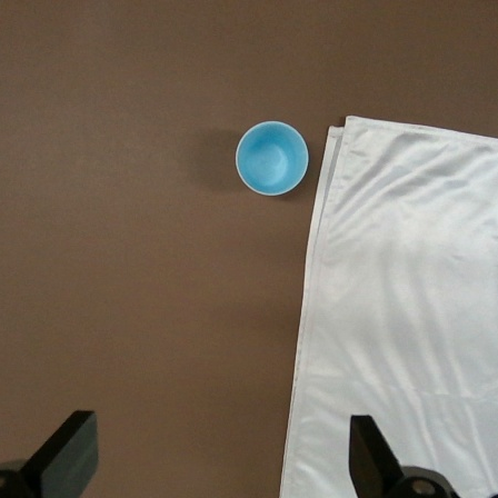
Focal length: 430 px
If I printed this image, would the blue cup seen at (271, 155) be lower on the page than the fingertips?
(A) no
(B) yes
A

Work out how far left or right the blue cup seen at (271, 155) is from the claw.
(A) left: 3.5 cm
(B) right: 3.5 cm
B

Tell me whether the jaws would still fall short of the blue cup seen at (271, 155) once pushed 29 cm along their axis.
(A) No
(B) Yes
B

